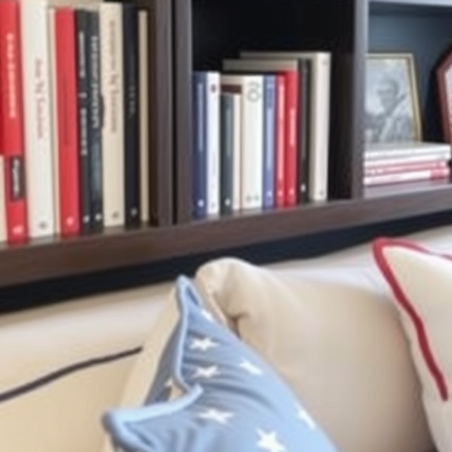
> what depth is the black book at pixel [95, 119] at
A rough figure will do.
1221 millimeters.
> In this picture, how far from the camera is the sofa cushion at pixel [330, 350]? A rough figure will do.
1113 millimeters.
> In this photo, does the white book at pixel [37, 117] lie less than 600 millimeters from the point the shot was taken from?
No.
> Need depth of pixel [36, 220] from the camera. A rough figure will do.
1192 millimeters.
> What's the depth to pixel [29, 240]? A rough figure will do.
1185 millimeters.
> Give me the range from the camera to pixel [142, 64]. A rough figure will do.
1244 millimeters.
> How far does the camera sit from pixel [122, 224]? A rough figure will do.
1250 millimeters.
